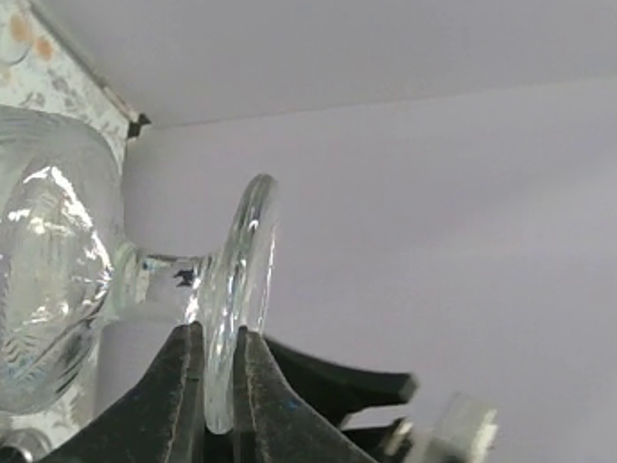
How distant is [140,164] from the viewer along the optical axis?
1052mm

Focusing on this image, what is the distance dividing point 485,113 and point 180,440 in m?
0.903

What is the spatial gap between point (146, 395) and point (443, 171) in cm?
84.7

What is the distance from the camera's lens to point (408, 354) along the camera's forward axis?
0.820 m

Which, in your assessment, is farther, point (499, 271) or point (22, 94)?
point (499, 271)

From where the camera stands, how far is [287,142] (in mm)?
1009

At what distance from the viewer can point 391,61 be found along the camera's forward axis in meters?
0.918

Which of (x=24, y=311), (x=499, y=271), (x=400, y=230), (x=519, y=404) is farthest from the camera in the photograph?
(x=400, y=230)

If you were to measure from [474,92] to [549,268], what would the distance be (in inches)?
10.64

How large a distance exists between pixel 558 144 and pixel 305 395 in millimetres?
565

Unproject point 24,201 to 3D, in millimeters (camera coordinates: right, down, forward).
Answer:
(-54, -6, 129)

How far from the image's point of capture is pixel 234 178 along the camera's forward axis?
100.5cm

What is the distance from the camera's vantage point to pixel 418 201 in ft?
2.978

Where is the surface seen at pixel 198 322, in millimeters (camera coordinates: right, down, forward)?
(-23, 19, 146)

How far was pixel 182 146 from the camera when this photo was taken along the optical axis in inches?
41.45

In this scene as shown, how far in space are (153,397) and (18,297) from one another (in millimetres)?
47

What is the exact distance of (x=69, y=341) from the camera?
14.5 centimetres

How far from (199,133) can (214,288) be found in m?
0.930

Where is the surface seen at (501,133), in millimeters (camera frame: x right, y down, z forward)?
(239, -122, 922)

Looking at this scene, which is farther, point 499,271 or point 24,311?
point 499,271

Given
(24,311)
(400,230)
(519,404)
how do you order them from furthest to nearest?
(400,230)
(519,404)
(24,311)

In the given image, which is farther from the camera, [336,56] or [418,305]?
[336,56]

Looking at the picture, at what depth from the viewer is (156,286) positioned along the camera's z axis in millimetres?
150
